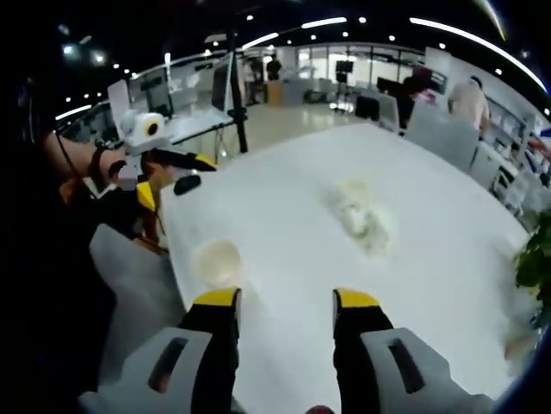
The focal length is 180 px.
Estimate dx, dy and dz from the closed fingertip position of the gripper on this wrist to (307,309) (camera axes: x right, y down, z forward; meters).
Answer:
(0.026, 0.105, 0.136)

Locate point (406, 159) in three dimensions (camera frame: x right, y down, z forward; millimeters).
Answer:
(531, -221, 646)

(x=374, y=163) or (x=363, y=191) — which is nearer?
(x=363, y=191)

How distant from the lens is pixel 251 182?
0.53 meters

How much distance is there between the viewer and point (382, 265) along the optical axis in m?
0.31

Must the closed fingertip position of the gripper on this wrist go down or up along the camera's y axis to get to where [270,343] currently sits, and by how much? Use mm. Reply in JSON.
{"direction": "down", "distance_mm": 146}

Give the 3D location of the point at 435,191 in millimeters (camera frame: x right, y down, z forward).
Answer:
(524, -63, 476)

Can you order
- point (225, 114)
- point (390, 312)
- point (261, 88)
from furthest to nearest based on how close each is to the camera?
point (261, 88) > point (225, 114) > point (390, 312)

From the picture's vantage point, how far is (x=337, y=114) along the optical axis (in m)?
4.26

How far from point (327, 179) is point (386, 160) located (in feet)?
1.00

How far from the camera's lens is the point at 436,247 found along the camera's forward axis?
322 mm

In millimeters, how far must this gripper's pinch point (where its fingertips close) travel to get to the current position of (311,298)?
178

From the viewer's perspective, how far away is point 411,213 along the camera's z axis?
0.41m

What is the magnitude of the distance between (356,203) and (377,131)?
79.6 cm

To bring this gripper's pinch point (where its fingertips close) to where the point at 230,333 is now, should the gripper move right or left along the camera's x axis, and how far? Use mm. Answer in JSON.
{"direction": "left", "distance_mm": 34}

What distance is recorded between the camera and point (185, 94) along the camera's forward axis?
4.37 m

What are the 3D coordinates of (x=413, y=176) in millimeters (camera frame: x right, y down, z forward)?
(475, -124, 545)

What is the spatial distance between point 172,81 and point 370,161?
6.40m

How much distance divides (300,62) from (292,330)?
20.812ft

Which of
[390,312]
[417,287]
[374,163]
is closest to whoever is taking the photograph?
[390,312]

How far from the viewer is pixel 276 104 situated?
469.4 centimetres

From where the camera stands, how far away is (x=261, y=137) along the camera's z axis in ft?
10.06

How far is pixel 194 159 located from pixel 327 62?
6171 mm

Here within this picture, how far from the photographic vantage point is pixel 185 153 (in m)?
0.31

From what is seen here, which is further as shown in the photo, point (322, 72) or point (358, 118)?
point (322, 72)

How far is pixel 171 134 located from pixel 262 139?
2651mm

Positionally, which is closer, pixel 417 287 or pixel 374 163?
pixel 417 287
